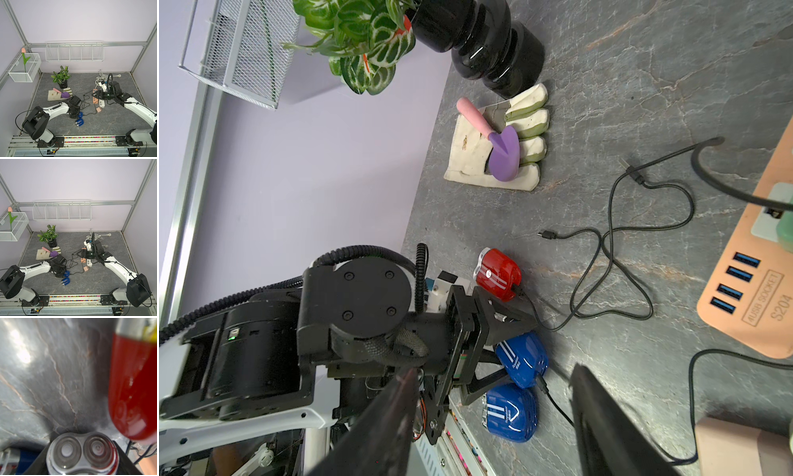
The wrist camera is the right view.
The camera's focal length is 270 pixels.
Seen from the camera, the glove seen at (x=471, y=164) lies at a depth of 47.2 cm.
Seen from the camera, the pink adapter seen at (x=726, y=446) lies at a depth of 16.8 cm.
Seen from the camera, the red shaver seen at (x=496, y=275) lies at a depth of 34.6 cm.
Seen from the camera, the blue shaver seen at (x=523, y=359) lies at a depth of 28.5 cm.
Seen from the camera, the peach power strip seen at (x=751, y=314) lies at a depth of 16.6 cm.
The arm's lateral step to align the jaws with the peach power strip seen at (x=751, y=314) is 16.2 cm right.
